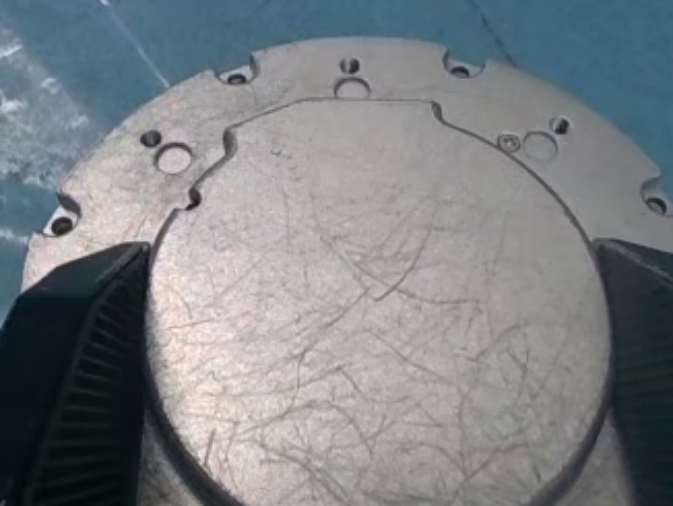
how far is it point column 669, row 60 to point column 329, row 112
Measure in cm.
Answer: 9
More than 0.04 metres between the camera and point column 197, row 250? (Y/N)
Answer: Y
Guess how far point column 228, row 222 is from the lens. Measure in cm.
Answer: 10
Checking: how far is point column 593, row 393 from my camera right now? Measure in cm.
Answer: 9
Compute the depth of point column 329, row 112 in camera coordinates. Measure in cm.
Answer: 11
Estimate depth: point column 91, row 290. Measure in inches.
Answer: 3
